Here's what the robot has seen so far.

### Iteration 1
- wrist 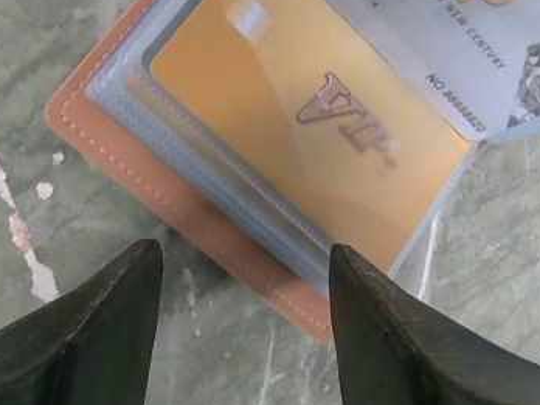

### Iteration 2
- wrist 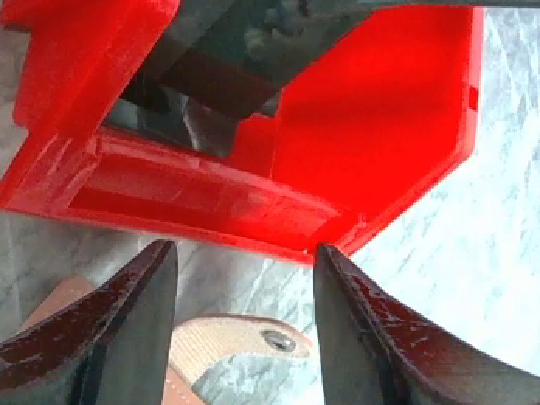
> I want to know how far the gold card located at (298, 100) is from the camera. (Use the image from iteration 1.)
Roughly 14.9 cm.
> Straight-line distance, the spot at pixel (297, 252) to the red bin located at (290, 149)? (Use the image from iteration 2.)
roughly 4.4 cm
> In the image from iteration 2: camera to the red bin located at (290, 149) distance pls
22.2 cm, roughly.
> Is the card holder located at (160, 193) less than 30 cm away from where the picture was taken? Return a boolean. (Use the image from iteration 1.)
True
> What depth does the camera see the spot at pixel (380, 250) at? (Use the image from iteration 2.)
It's 28.5 cm away.
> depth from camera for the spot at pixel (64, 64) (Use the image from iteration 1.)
It's about 14.4 cm away.
